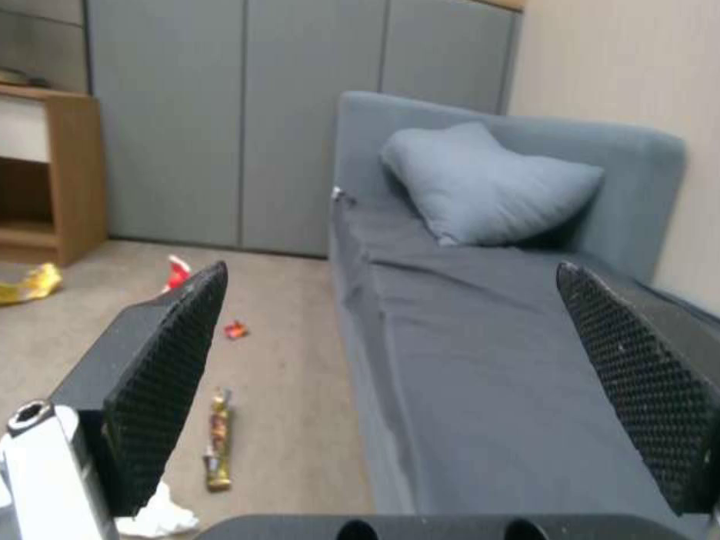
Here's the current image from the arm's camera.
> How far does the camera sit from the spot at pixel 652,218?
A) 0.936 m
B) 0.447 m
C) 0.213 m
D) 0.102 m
A
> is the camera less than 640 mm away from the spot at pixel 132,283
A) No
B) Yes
A
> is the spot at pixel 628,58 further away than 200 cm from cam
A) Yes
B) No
B
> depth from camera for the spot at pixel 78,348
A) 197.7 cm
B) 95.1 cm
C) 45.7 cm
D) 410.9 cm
B
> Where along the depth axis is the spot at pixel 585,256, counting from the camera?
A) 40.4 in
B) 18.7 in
A
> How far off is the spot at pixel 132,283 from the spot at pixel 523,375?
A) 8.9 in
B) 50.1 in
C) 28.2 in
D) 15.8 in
B
